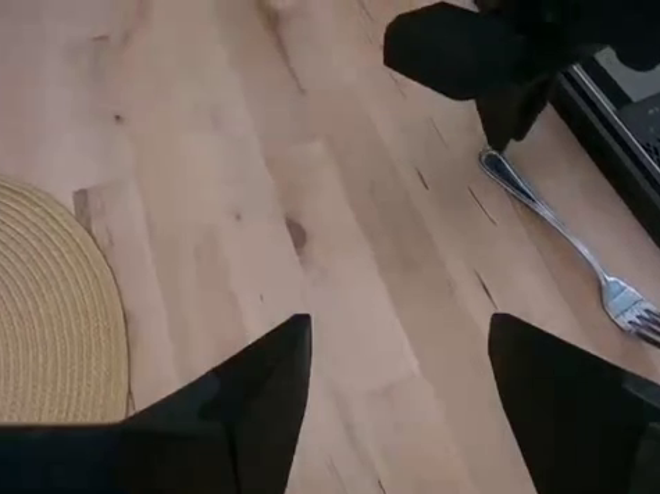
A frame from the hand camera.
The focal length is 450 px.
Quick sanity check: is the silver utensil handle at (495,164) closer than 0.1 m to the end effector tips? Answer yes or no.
No.

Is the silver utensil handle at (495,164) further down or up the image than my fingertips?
The silver utensil handle at (495,164) is further up in the image.

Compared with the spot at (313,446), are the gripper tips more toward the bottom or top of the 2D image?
The gripper tips are closer to the top edge than the spot at (313,446).

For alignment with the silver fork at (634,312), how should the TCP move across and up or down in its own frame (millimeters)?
Go 160 mm right and 75 mm down.

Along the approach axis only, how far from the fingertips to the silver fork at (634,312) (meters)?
Something like 0.151 m.

